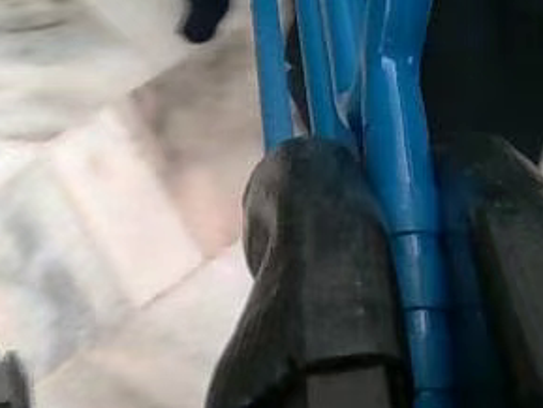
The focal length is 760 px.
closest to cam between pixel x=51, y=307 and pixel x=508, y=239?
Answer:
pixel x=508, y=239
closest to cam between pixel x=155, y=303 and pixel x=70, y=51?
Answer:
pixel x=155, y=303
closest to cam between pixel x=98, y=128 and pixel x=215, y=393?
Answer:
pixel x=215, y=393
how far pixel x=51, y=307 from pixel x=508, y=239
Use mm. A rough figure will do.
Answer:
about 875 millimetres
What is the depth value of pixel x=40, y=234 (mm)? A rough figure will do.
Answer:
about 937 millimetres
Pixel x=215, y=393 to pixel x=40, y=234, how far (mm)? A rough figure will do.
Answer:
about 912 millimetres
